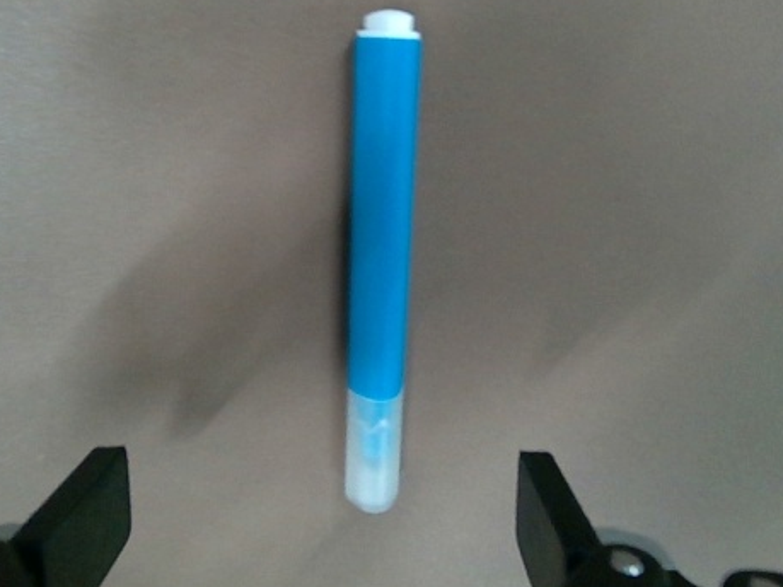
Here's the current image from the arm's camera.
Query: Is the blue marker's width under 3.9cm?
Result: yes
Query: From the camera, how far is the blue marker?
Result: 16.8cm
